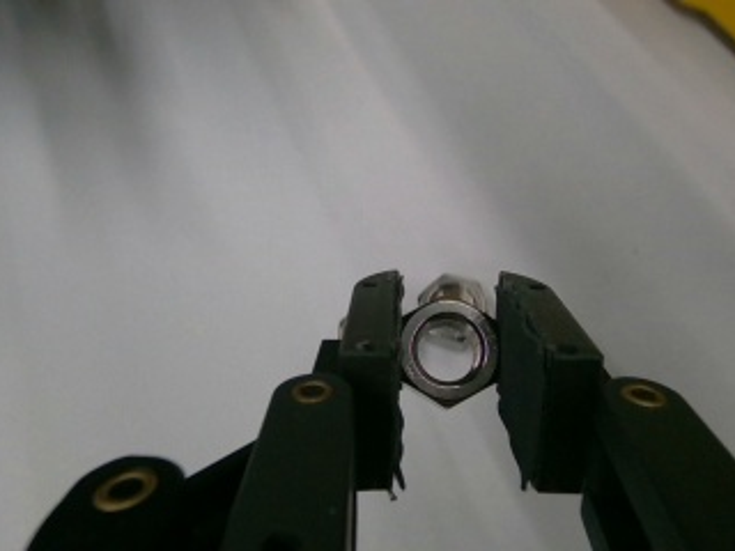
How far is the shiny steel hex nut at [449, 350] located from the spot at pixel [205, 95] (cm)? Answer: 18.4cm
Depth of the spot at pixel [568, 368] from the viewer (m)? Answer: 0.068m
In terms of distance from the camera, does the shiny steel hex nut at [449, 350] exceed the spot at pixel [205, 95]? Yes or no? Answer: no
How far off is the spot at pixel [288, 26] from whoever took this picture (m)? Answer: 0.234m
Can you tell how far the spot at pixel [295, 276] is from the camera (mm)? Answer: 183mm
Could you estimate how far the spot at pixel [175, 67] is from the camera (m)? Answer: 0.232m
